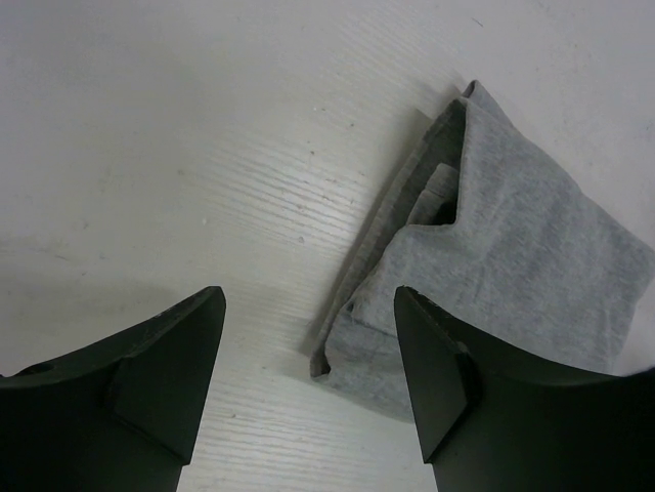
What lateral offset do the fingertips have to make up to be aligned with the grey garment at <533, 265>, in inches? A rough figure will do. 5 inches right.
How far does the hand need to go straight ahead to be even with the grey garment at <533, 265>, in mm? 70 millimetres.
